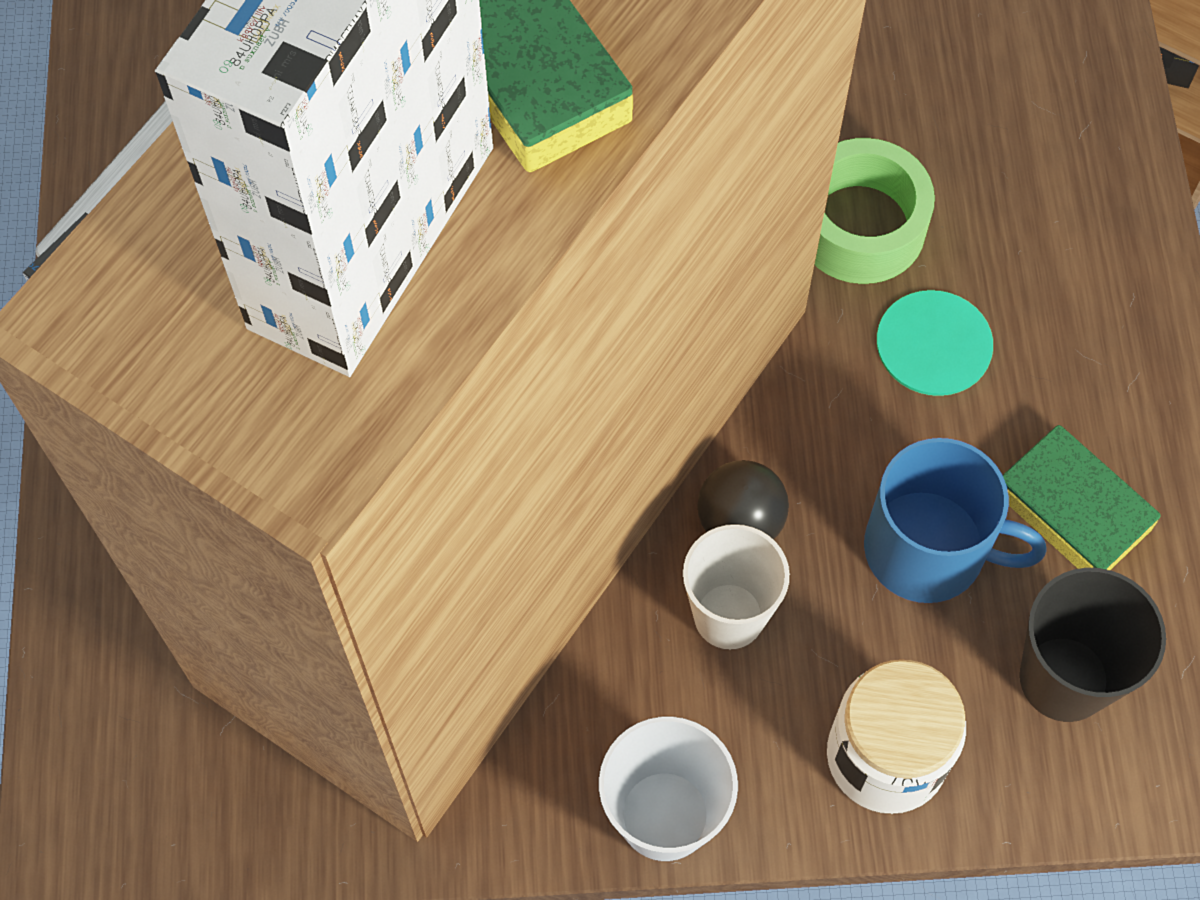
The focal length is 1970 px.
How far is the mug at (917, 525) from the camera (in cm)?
146.8
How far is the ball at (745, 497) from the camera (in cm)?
141.7
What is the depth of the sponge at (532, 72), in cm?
97.7
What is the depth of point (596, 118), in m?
0.949
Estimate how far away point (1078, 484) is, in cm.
145.0
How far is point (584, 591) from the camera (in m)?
1.388
